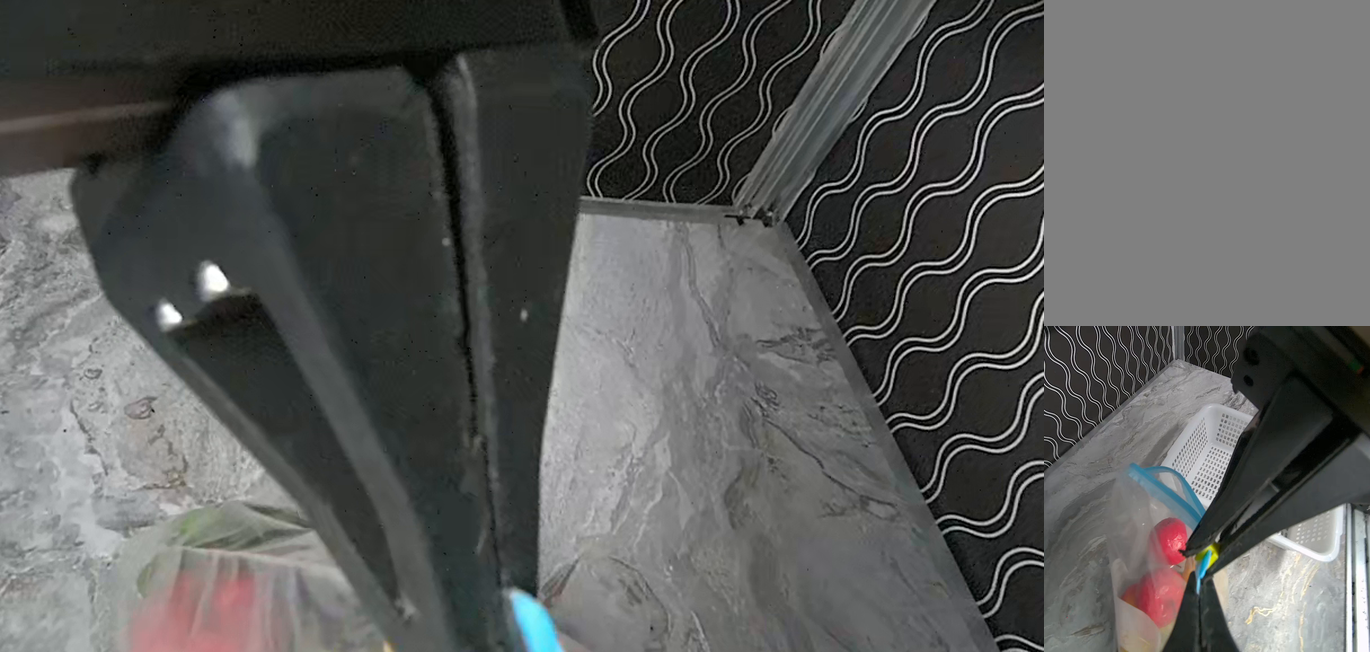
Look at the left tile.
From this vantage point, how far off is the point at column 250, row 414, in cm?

11.0 cm

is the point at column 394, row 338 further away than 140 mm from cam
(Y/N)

N

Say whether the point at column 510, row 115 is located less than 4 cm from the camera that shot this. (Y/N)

N

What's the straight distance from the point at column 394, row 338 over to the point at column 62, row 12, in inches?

1.5 in

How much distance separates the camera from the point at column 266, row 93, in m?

0.068 m

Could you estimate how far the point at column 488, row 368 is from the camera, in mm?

90 mm

